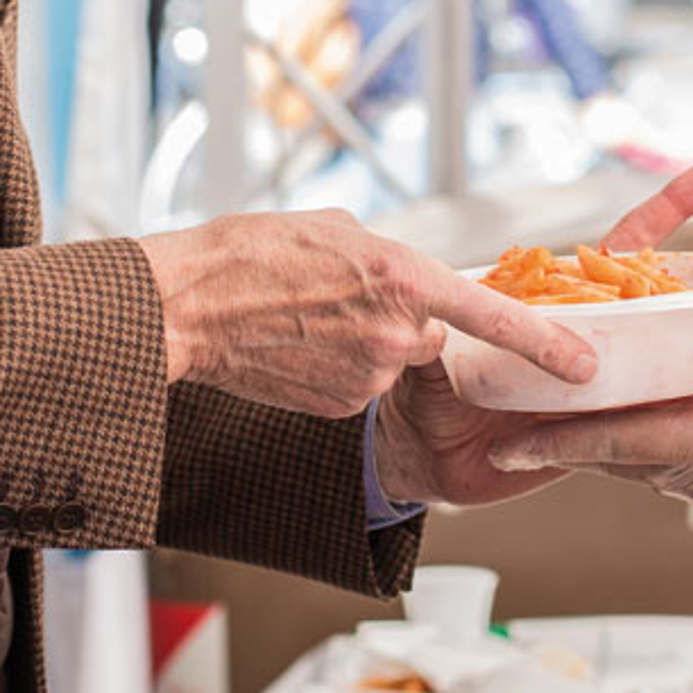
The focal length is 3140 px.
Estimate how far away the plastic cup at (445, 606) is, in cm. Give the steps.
Edge pixels: (401, 600), (495, 600)
True size ≈ 5.6 cm
Size in pixels = 495 - 401 = 94 px
Depth = focal length * true size / size in pixels = 3140 * 5.6 / 94 = 187.1 cm
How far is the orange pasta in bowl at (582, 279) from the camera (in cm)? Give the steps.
Edge pixels: (481, 282), (679, 278)
True size ≈ 9.0 cm
Size in pixels = sqrt((679 - 481)^2 + (282 - 278)^2) = 198 px
Depth = focal length * true size / size in pixels = 3140 * 9.0 / 198 = 142.7 cm
